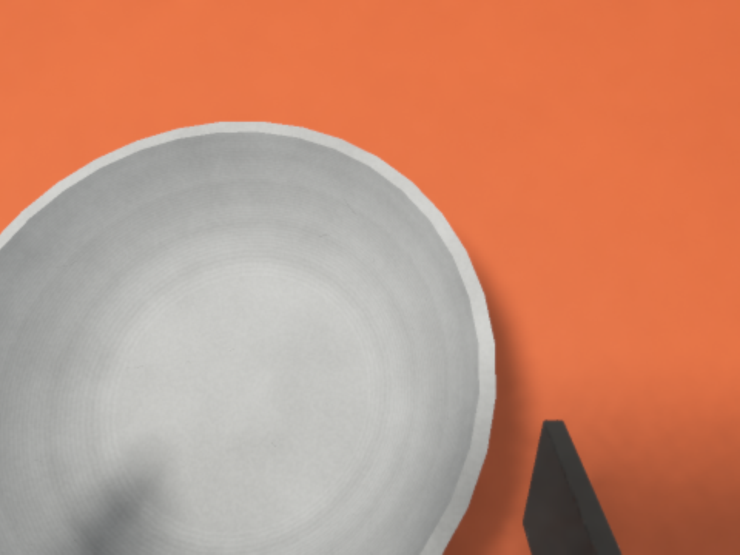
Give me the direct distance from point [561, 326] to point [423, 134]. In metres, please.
0.068 metres

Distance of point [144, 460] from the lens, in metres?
0.139 metres

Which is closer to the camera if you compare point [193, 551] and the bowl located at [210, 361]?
Point [193, 551]

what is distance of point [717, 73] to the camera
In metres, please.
0.172 metres

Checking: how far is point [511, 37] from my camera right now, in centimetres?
18.5 centimetres

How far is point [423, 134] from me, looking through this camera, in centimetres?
17.4 centimetres

